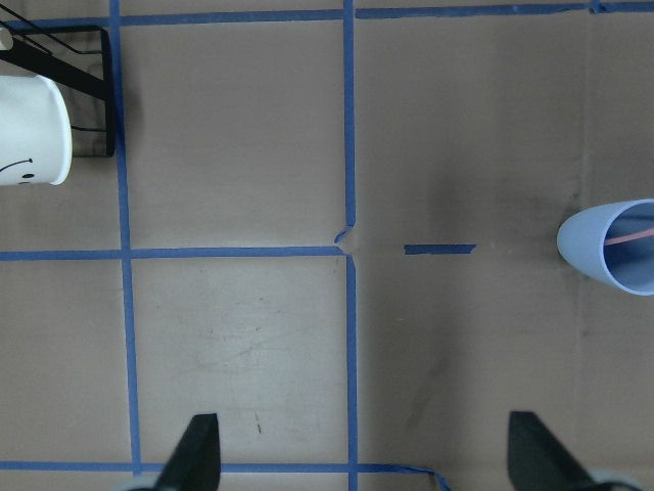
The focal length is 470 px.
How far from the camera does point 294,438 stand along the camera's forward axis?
1.698 feet

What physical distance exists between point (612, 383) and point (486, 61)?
0.36 m

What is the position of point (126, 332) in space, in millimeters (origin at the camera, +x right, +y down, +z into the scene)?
(-223, 96, 514)

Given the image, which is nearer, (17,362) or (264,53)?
(264,53)

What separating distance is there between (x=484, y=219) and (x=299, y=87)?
0.23 metres

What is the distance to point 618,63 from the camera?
473 millimetres

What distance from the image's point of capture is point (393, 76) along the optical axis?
1.581 ft

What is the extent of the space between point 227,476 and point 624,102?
0.58 m

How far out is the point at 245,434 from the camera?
1.703 feet

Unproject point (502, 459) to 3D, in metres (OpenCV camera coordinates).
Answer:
(0.185, 0.233, 0.512)

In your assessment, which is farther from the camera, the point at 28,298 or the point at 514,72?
the point at 28,298

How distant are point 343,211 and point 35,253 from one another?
0.34 m

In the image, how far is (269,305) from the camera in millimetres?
506

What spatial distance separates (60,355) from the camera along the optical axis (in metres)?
0.52

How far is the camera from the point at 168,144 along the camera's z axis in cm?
49.6

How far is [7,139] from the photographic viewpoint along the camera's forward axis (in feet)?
1.20

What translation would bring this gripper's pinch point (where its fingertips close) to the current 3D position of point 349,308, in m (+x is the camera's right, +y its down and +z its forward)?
(0.008, 0.009, 0.343)

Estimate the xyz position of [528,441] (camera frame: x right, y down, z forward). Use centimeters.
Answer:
(5.4, 5.4, 13.0)

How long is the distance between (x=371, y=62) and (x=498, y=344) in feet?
1.05

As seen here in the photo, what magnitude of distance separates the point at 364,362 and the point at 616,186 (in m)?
0.32

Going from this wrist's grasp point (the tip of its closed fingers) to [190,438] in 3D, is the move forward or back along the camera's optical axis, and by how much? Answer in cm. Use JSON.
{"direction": "back", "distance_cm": 3.4}

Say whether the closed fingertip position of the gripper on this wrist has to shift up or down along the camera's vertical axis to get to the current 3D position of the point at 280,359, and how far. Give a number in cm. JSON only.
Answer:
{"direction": "down", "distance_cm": 6.5}

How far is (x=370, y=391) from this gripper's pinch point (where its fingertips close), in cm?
36.5

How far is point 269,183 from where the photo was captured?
19.51 inches
